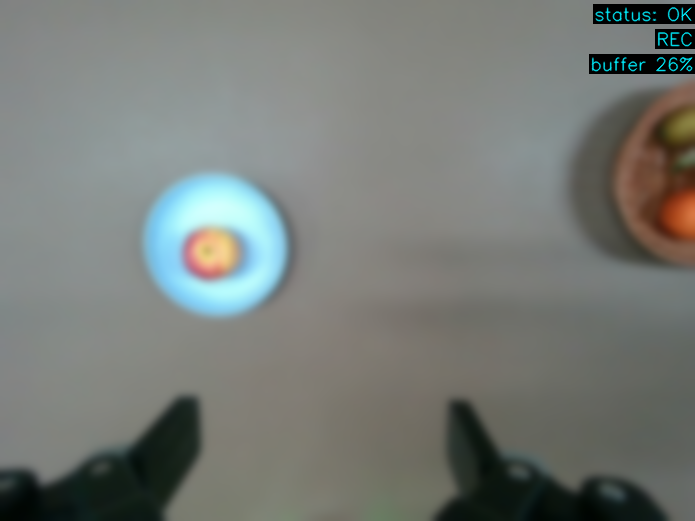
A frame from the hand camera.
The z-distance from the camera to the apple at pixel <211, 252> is 55.0 cm.
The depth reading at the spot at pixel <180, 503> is 67.8 cm.
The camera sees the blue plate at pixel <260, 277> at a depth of 60.8 cm.
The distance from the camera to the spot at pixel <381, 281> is 62.6 cm.
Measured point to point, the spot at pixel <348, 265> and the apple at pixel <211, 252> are 19.3 cm apart.
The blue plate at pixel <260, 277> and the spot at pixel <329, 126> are 23.6 cm apart.
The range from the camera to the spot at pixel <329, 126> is 58.9 cm.
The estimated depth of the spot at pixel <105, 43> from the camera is 56.5 cm.
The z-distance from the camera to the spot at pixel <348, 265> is 62.1 cm.
